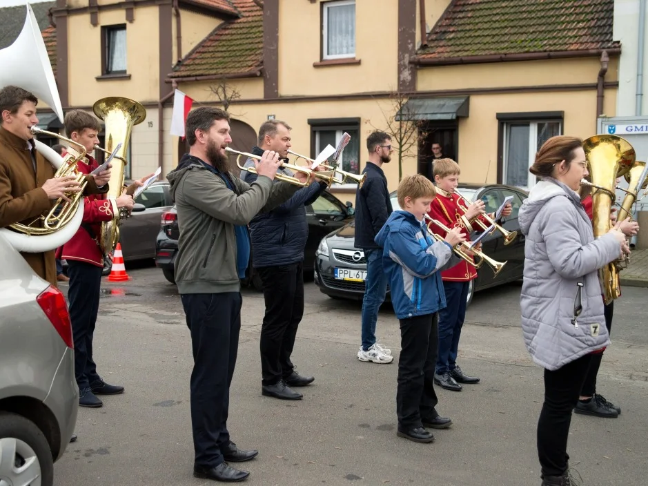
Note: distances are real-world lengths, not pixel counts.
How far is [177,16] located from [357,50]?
584 cm

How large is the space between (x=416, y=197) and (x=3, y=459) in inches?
113

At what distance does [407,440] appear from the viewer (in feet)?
16.3

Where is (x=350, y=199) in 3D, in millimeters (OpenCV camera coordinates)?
(630, -1010, 18177)

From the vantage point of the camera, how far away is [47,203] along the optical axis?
4.30 metres

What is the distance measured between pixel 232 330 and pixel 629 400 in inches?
129

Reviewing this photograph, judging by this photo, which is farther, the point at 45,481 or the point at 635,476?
the point at 635,476

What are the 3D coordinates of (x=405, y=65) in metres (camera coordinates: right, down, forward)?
(1.84, -4.02, 17.58)

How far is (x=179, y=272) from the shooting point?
4.31m

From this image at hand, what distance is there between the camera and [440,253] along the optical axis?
484 centimetres

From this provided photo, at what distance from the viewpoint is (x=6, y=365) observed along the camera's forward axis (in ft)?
10.9

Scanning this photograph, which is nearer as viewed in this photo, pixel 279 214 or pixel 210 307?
pixel 210 307

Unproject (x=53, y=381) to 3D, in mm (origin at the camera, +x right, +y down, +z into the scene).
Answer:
(-1254, 641, 3588)

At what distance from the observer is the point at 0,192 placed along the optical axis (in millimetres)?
4221

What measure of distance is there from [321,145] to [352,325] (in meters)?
10.9

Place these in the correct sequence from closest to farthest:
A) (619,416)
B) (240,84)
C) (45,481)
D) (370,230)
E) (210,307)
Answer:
(45,481) → (210,307) → (619,416) → (370,230) → (240,84)

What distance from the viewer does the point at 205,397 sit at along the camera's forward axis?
14.0 feet

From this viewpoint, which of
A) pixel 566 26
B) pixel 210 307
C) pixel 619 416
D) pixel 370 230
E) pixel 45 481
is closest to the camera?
pixel 45 481

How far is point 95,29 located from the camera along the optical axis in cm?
2219

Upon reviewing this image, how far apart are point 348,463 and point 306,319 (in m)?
4.54

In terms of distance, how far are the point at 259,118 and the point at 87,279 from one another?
47.9 ft

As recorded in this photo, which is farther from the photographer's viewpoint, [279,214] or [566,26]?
[566,26]

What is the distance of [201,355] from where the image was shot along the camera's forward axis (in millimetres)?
4268
